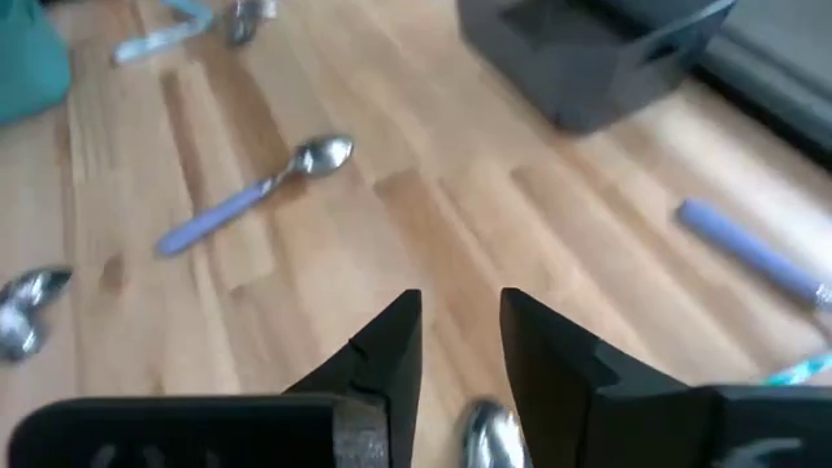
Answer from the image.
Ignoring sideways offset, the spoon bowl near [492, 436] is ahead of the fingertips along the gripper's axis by eight centimetres.
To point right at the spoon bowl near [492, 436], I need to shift three centimetres right and thirteen centimetres down.
